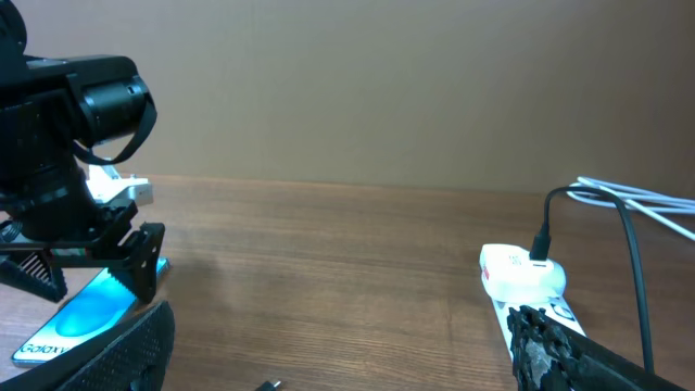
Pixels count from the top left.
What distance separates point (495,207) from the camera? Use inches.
22 in

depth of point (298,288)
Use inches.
15 in

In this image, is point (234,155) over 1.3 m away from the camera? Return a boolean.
false

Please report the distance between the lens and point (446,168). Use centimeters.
62 cm

